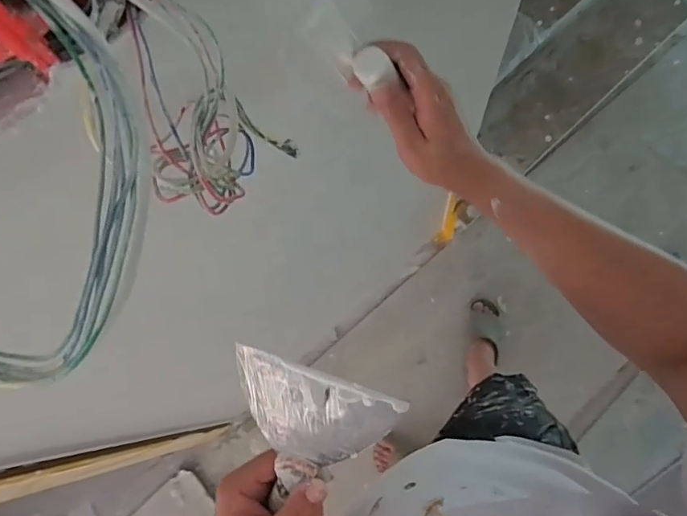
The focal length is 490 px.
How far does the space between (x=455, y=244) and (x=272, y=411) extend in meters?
1.227

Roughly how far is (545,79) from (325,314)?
97.1cm

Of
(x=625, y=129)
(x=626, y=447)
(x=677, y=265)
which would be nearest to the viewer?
(x=677, y=265)

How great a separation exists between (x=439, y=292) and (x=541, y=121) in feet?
1.972

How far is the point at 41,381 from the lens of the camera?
0.277 metres

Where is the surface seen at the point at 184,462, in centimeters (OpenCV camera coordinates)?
(-43.3, 56.3, 142.4)

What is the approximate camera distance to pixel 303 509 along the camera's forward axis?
37.4 centimetres

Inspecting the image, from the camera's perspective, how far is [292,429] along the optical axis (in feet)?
1.209

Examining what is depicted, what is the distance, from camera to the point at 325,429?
1.177 feet

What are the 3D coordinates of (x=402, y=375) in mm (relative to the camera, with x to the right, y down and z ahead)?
(174, 336, 1415)

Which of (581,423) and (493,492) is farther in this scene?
(581,423)

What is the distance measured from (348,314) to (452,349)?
32.4 centimetres

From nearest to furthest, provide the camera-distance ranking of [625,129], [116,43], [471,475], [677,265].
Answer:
1. [116,43]
2. [677,265]
3. [471,475]
4. [625,129]

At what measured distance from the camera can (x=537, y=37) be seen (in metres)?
1.224

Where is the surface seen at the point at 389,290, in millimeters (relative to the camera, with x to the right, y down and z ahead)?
(149, 100, 1527)

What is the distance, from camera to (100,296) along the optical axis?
0.850 ft

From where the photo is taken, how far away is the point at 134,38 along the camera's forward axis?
0.975 ft

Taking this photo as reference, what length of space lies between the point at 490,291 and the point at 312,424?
1208 millimetres

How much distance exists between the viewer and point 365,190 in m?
1.468

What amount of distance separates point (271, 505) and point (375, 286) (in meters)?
1.127

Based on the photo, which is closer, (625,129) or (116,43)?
(116,43)

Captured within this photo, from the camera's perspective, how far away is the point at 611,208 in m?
1.469
